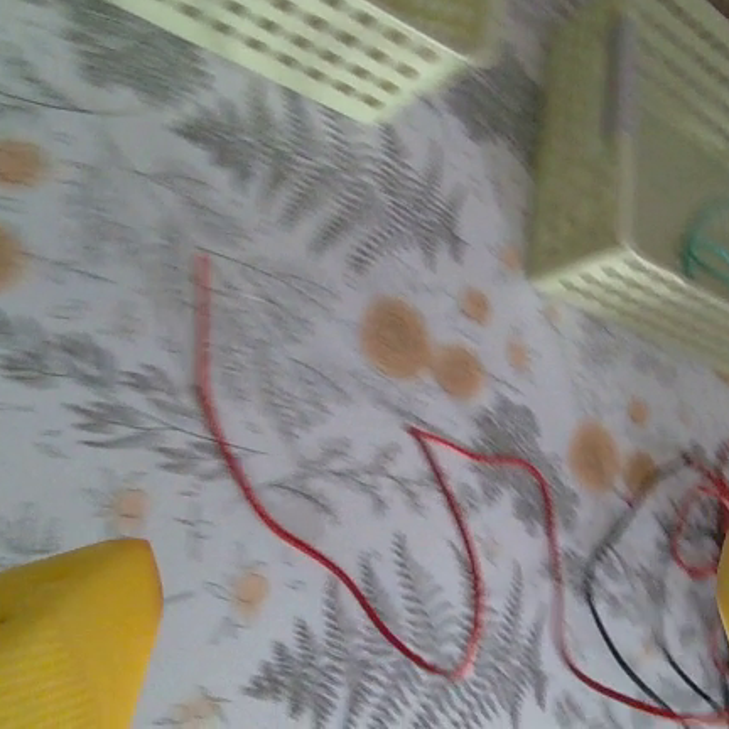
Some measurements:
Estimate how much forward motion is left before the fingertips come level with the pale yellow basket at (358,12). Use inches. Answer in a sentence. In the pointing direction, the distance still to close between the jaws and the pale yellow basket at (358,12) is 8.7 in.
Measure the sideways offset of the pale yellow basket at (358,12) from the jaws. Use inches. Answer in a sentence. Laterally, the pale yellow basket at (358,12) lies away from the gripper tips by 1.2 in to the left.
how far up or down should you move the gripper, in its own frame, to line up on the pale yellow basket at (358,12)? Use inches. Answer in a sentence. The TCP, moving up or down in the gripper's frame to center on the pale yellow basket at (358,12), needs to go 2.8 in up.
